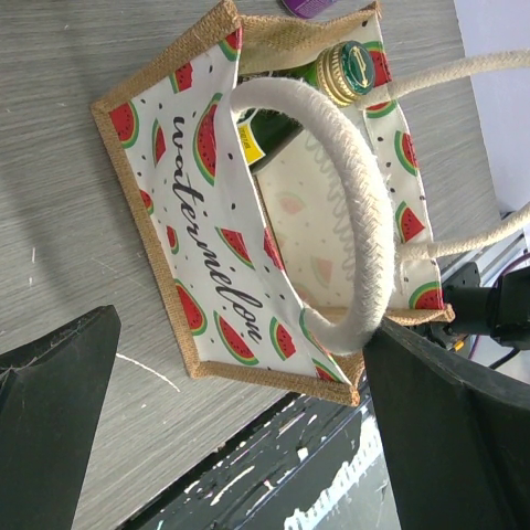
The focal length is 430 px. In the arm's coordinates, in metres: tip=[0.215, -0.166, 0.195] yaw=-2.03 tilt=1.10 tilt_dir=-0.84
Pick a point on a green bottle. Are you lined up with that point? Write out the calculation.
Green bottle: at (341, 72)
Spot straight below the gripper: (79, 310)
Offset right in the image ~ 0.059 m
Offset up in the image ~ 0.111 m
Image right, in the arm's axes = (cos(yaw), sin(yaw)) = (cos(-2.03), sin(-2.03)) = (-0.443, -0.896)
Image up, in the arm's axes = (-sin(yaw), cos(yaw)) = (0.896, -0.443)
Move = offset right * image right + offset up * image up = 0.059 * (-0.443, -0.896) + 0.111 * (0.896, -0.443) = (0.073, -0.102) m
Goal = tip + move = (0.215, -0.166) + (0.073, -0.102) = (0.288, -0.268) m
Length of the move = sqrt(0.073**2 + (-0.102)**2) = 0.125 m
Lined up (within 0.02 m)? 0.125 >= 0.02, so no
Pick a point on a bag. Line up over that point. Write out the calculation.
Bag: at (243, 325)
Spot straight below the gripper: (79, 310)
Offset right in the image ~ 0.081 m
Offset up in the image ~ -0.008 m
Image right, in the arm's axes = (cos(yaw), sin(yaw)) = (cos(-2.03), sin(-2.03)) = (-0.443, -0.896)
Image up, in the arm's axes = (-sin(yaw), cos(yaw)) = (0.896, -0.443)
Move = offset right * image right + offset up * image up = 0.081 * (-0.443, -0.896) + (-0.008) * (0.896, -0.443) = (-0.043, -0.069) m
Goal = tip + move = (0.215, -0.166) + (-0.043, -0.069) = (0.172, -0.235) m
Length of the move = sqrt((-0.043)**2 + (-0.069)**2) = 0.081 m
Already lined up (within 0.02 m)? 0.081 >= 0.02, so no
